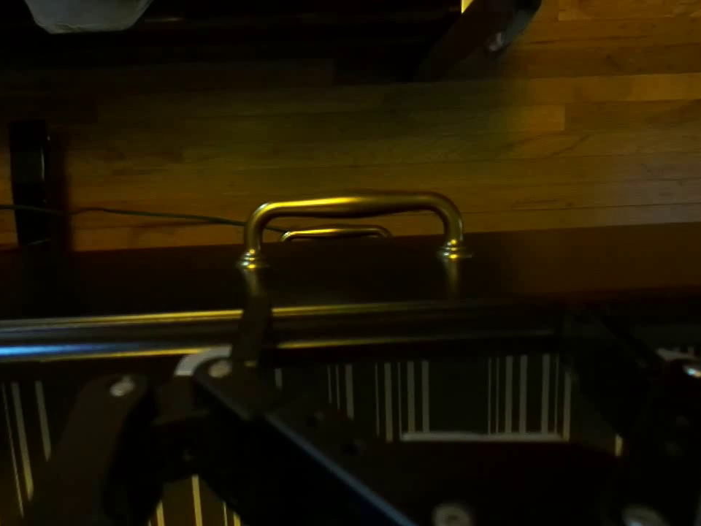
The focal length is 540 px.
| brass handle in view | Yep. |
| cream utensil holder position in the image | Cream utensil holder not found. |
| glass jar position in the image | Not in view. |
